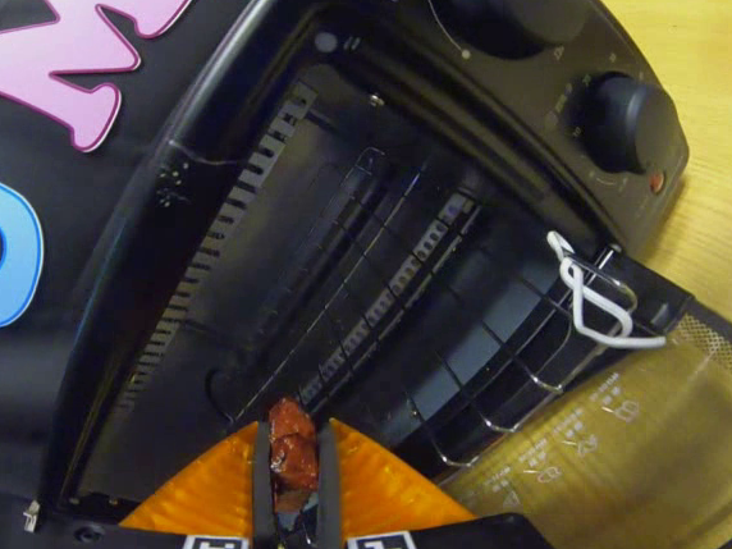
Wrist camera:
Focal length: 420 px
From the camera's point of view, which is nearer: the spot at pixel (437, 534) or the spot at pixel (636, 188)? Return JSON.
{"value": "spot at pixel (437, 534)"}
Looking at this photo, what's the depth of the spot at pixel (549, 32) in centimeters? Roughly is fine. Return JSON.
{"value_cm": 8}
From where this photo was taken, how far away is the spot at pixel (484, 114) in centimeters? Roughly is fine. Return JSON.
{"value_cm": 10}
